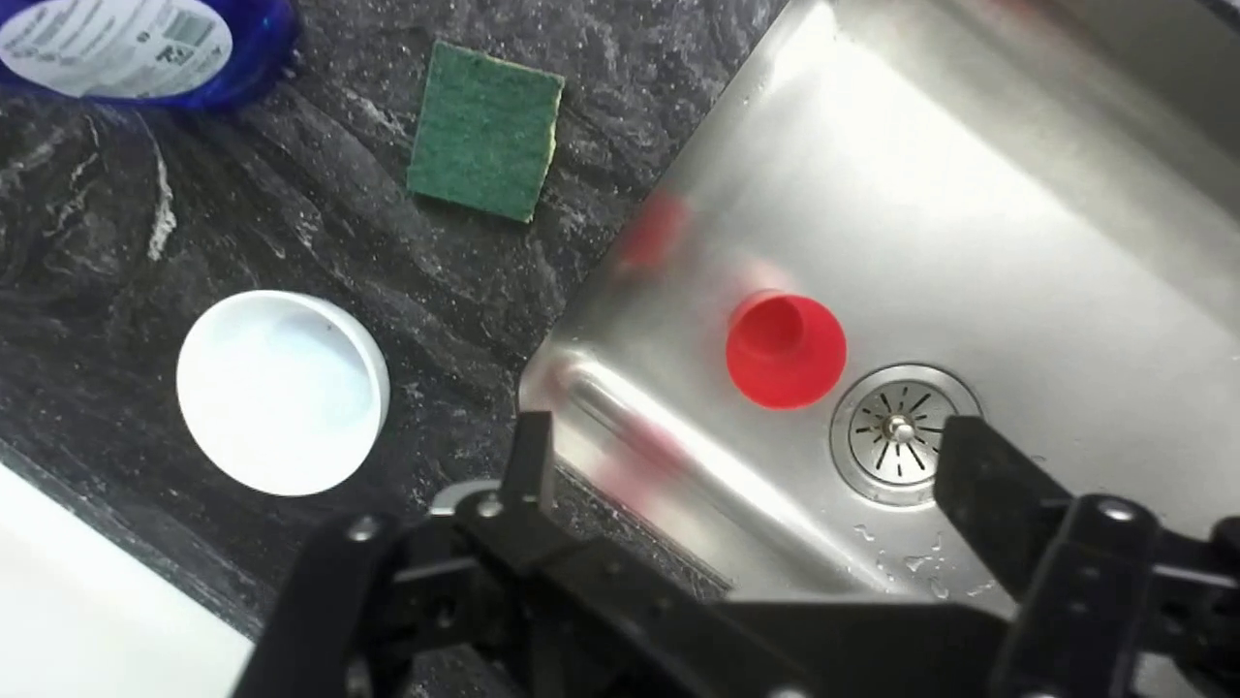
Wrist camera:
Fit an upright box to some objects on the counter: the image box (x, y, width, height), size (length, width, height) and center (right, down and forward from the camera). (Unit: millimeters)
- white bowl: [176, 290, 213, 206]; [117, 111, 51]; [-183, 22, 411] mm

